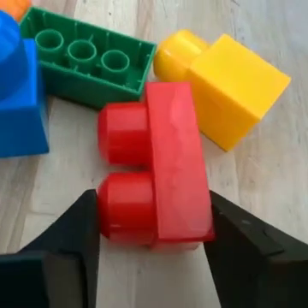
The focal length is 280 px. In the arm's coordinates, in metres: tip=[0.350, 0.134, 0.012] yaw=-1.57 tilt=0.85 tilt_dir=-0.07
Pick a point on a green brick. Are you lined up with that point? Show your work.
Green brick: at (84, 55)
Spot straight below the gripper: (152, 203)
Gap right in the image ≈ -0.030 m
Gap up in the image ≈ 0.067 m
Image right, in the arm's axes = (cos(yaw), sin(yaw)) = (cos(-1.57), sin(-1.57)) = (0.001, -1.000)
Image up, in the arm's axes = (-sin(yaw), cos(yaw)) = (1.000, 0.001)
Move = gap right × image right + gap up × image up = -0.030 × (0.001, -1.000) + 0.067 × (1.000, 0.001) = (0.067, 0.030) m
Goal = tip + move = (0.350, 0.134) + (0.067, 0.030) = (0.417, 0.164) m
Length of the move = √(0.067² + 0.030²) = 0.073 m
Lined up (within 0.02 m)? 0.073 ≥ 0.02, so no
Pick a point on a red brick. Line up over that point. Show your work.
Red brick: at (154, 163)
Spot straight below the gripper: (152, 203)
Gap right in the image ≈ -0.002 m
Gap up in the image ≈ 0.008 m
Image right, in the arm's axes = (cos(yaw), sin(yaw)) = (cos(-1.57), sin(-1.57)) = (0.001, -1.000)
Image up, in the arm's axes = (-sin(yaw), cos(yaw)) = (1.000, 0.001)
Move = gap right × image right + gap up × image up = -0.002 × (0.001, -1.000) + 0.008 × (1.000, 0.001) = (0.008, 0.002) m
Goal = tip + move = (0.350, 0.134) + (0.008, 0.002) = (0.358, 0.136) m
Length of the move = √(0.008² + 0.002²) = 0.008 m
Already lined up (within 0.02 m)? 0.008 < 0.02, so yes
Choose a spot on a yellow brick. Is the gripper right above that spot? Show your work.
Yellow brick: at (225, 77)
Spot straight below the gripper: (152, 203)
Gap right in the image ≈ 0.030 m
Gap up in the image ≈ 0.049 m
Image right, in the arm's axes = (cos(yaw), sin(yaw)) = (cos(-1.57), sin(-1.57)) = (0.001, -1.000)
Image up, in the arm's axes = (-sin(yaw), cos(yaw)) = (1.000, 0.001)
Move = gap right × image right + gap up × image up = 0.030 × (0.001, -1.000) + 0.049 × (1.000, 0.001) = (0.049, -0.030) m
Goal = tip + move = (0.350, 0.134) + (0.049, -0.030) = (0.399, 0.104) m
Length of the move = √(0.049² + (-0.030)²) = 0.057 m
Lined up (within 0.02 m)? 0.057 ≥ 0.02, so no
